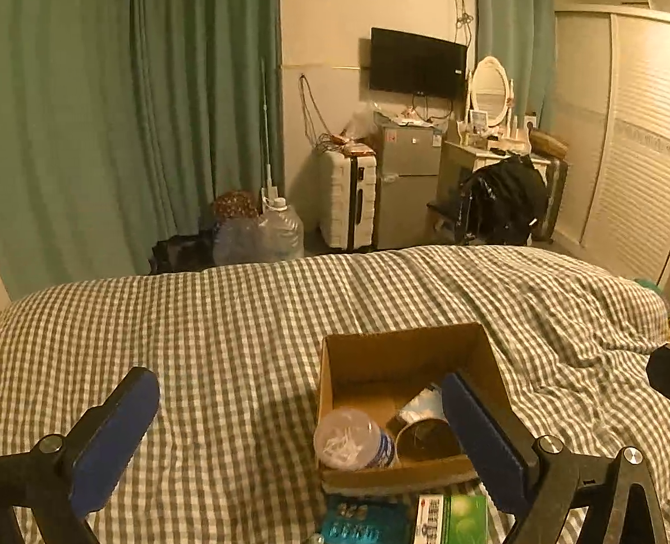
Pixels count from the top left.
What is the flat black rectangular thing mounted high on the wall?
A television.

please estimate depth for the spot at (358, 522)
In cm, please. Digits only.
32.9

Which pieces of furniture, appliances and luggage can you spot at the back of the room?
There is a wall-mounted TV, a small fridge, a white suitcase, a dressing table with a mirror and a wardrobe.

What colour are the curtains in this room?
The curtains are a muted teal green.

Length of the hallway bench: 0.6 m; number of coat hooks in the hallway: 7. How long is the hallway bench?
0.6 m

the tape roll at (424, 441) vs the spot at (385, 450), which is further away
tape roll

